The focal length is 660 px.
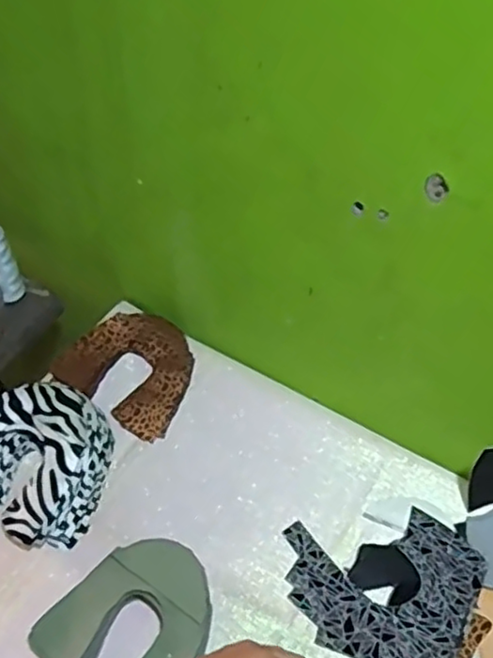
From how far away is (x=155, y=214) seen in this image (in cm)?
82.6

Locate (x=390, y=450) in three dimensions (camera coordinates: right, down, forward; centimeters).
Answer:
(17.3, 15.0, 79.8)

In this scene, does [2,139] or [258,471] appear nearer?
[258,471]

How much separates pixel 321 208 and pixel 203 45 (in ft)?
0.570

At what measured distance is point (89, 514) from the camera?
71.7cm

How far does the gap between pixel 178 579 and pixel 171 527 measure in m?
0.077

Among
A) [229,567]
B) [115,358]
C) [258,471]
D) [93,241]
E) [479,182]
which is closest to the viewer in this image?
[479,182]

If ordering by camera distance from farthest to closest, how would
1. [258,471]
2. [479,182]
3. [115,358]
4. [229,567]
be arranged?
[115,358] > [258,471] > [229,567] > [479,182]

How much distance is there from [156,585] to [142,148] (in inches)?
18.27

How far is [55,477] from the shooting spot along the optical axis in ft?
2.282

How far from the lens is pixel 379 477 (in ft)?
2.548

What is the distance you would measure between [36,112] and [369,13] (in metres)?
0.452

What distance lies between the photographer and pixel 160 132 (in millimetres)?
721

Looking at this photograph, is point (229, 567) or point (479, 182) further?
point (229, 567)

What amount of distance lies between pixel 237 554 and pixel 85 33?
0.550 metres

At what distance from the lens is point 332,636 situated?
645mm

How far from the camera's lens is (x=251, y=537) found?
2.343 ft

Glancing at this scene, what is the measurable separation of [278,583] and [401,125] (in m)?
0.452

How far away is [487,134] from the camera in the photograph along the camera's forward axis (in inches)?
21.11

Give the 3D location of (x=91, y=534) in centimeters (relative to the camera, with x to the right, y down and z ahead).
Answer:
(-17.4, 23.0, 70.5)

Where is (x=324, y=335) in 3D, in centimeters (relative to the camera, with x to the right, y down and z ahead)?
(8.8, 1.1, 77.4)

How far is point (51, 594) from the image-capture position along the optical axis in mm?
649
